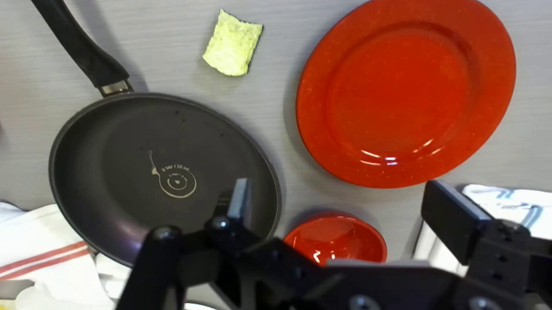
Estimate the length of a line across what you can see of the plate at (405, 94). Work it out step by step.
Real size ≈ 26.0 cm
Edges: (296, 94), (512, 94)
Size in the image = 512 - 296 = 216 px
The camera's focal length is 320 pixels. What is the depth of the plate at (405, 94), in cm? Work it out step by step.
Depth = focal length · real size / size in the image = 320 · 26.0 / 216 = 38.5 cm
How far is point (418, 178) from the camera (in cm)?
44.4
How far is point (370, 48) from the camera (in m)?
0.379
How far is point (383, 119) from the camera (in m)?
0.423
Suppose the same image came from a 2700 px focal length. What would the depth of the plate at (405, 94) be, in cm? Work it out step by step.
Depth = focal length · real size / size in the image = 2700 · 26.0 / 216 = 325.0 cm
